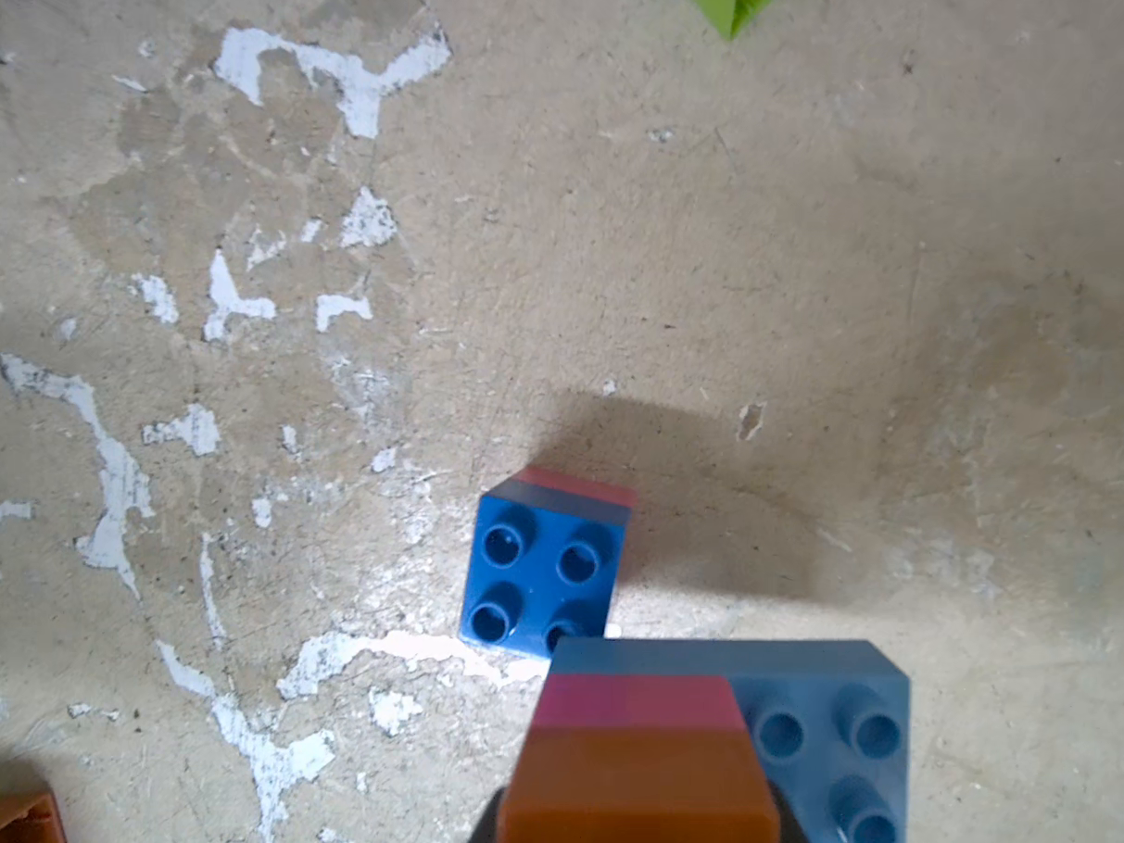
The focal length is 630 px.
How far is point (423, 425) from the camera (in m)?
0.171
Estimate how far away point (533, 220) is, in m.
0.161
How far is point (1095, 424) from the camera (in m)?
0.157
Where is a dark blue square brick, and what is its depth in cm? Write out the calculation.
Pixel: (547, 546)
Opposite edges: (472, 555), (613, 585)
Apparent size = sqrt((613 - 472)^2 + (585 - 555)^2) = 144 px
Real size ≈ 3.1 cm
Distance from the camera = focal length * real size / apparent size = 630 * 3.1 / 144 = 13.6 cm
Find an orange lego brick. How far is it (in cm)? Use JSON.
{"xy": [639, 816], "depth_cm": 6.9}
